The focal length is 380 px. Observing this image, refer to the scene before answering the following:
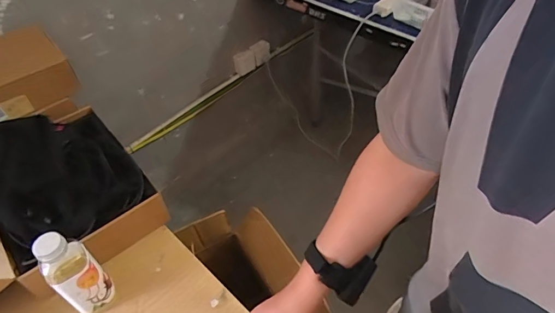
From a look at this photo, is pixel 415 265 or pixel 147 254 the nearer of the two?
pixel 147 254

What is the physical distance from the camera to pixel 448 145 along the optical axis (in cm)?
33.3

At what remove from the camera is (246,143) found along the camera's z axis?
2012mm

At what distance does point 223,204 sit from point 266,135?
0.544 meters

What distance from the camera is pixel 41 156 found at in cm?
69.4

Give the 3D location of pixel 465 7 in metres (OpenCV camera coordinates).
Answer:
(0.147, -0.117, 0.301)

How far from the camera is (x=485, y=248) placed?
11.85 inches

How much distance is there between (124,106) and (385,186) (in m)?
1.182

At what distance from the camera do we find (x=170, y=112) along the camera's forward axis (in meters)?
1.571

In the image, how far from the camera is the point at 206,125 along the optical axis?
1.753 meters

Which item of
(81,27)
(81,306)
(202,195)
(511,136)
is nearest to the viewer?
(511,136)

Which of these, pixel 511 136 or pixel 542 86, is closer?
pixel 542 86

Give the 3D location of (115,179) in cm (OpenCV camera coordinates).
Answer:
(-30.6, 4.3, 72.6)

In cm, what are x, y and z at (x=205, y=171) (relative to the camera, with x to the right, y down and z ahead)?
(-34.2, 7.1, 181.6)

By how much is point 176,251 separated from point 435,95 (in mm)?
533

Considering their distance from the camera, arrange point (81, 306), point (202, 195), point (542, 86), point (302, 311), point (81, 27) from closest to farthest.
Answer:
point (542, 86), point (302, 311), point (81, 306), point (81, 27), point (202, 195)

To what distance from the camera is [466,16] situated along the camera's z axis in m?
0.302

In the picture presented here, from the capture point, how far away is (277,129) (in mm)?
2125

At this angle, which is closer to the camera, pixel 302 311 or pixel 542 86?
pixel 542 86

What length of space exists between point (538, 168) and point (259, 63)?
1.624 meters

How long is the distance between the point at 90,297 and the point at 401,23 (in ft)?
3.724

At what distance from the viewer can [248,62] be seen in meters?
1.744

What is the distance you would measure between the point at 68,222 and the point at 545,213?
65.7 centimetres
